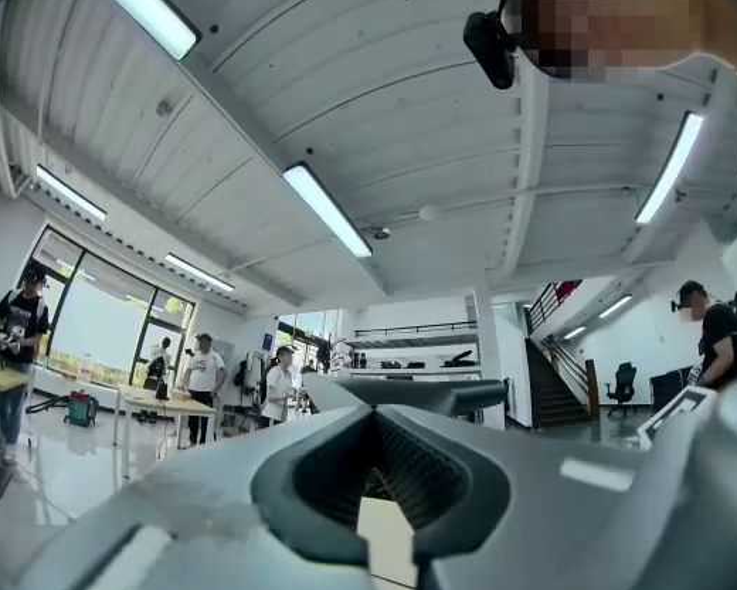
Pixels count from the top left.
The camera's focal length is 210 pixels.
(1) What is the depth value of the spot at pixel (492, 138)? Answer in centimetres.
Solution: 110
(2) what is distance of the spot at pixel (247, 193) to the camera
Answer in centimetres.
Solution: 161
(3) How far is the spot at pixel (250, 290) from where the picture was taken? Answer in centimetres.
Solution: 330
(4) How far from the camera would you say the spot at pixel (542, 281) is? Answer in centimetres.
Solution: 220
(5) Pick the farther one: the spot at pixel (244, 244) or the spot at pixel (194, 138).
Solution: spot at pixel (244, 244)
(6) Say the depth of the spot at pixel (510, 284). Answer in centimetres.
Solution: 236
